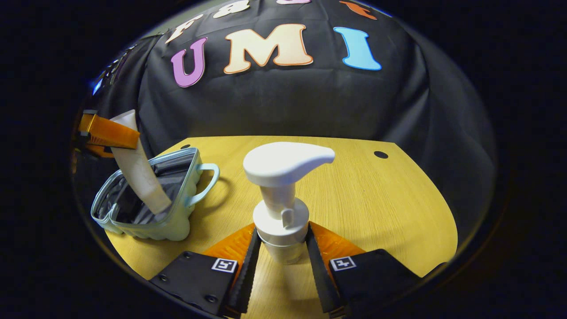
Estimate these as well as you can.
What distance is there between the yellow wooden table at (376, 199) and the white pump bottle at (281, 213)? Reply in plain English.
Approximately 10 inches.

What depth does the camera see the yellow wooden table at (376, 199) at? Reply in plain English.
Roughly 10 inches from the viewpoint.

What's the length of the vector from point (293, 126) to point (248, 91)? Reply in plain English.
Around 10 inches, point to point.

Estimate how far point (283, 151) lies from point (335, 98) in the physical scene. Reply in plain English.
My estimate is 20 inches.

